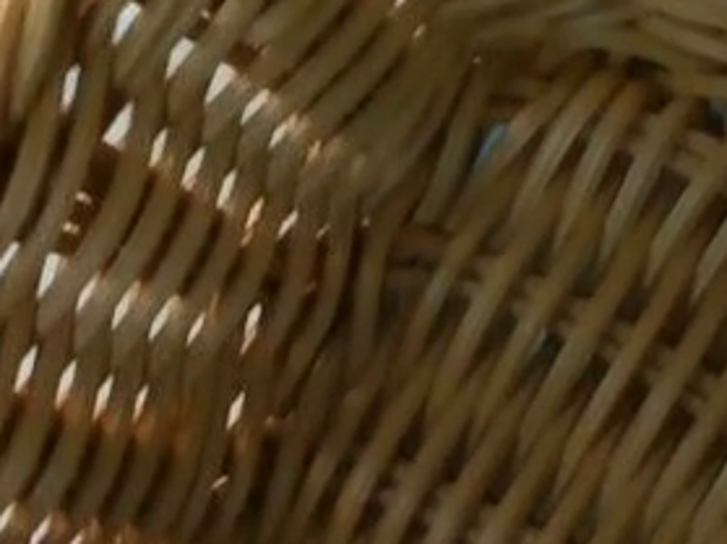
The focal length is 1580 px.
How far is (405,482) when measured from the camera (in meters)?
0.180

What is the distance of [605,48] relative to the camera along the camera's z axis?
0.176 meters

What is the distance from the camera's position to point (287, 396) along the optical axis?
0.182 meters

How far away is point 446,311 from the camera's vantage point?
0.181 m

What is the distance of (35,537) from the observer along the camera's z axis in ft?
0.550

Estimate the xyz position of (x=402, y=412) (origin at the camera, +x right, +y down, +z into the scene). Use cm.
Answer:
(0.4, 1.6, 18.1)

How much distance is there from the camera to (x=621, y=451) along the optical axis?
0.571 ft

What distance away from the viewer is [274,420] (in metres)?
0.183

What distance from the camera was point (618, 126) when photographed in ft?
0.576

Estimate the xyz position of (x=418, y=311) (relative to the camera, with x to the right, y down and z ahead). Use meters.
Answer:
(0.006, 0.004, 0.180)

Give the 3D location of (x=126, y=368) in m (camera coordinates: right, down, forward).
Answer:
(-0.024, 0.010, 0.165)

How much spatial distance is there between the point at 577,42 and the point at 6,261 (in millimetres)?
67

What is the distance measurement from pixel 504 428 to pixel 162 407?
3.8 centimetres

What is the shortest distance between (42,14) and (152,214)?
28 millimetres

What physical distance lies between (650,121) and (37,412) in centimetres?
7.2

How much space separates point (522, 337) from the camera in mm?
177

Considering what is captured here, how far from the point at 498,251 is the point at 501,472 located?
2.5cm
